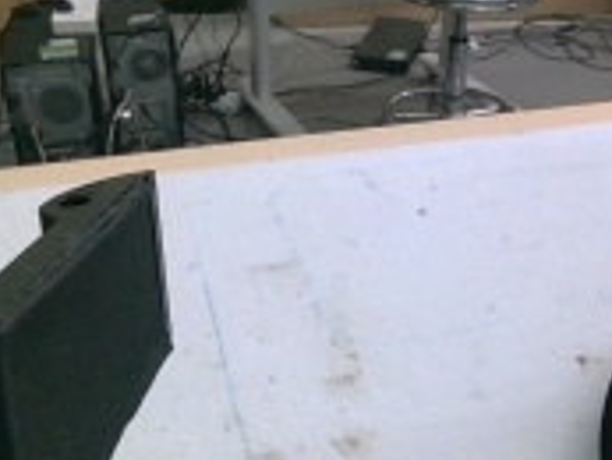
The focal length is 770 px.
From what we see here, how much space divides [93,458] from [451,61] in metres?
1.812

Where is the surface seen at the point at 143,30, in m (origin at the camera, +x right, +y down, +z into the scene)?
(-0.365, -0.458, 1.768)

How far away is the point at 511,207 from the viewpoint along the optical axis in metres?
0.507

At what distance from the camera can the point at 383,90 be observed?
239.4 cm

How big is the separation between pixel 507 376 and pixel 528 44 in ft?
8.860

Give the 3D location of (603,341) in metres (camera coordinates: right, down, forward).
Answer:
(0.155, 0.058, 0.387)

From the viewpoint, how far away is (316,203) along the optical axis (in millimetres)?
514

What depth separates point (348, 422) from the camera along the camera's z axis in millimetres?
348

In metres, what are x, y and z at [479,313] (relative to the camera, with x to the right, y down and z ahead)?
(0.094, 0.045, 0.410)

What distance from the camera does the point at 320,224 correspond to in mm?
490

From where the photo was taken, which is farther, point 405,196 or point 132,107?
point 132,107

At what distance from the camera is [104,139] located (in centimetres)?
170.4

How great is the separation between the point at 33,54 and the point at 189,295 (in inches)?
54.64

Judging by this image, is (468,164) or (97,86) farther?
(97,86)

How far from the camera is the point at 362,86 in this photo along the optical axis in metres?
2.417

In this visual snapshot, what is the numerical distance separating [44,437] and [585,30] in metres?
3.262

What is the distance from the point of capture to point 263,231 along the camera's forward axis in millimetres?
486

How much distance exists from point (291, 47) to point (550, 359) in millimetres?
2470

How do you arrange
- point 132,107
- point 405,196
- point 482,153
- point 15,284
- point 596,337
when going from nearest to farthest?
point 15,284, point 596,337, point 405,196, point 482,153, point 132,107

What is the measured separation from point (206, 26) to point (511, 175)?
249.5 centimetres

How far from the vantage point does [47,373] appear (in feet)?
0.239

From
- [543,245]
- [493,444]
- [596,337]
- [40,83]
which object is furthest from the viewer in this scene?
[40,83]
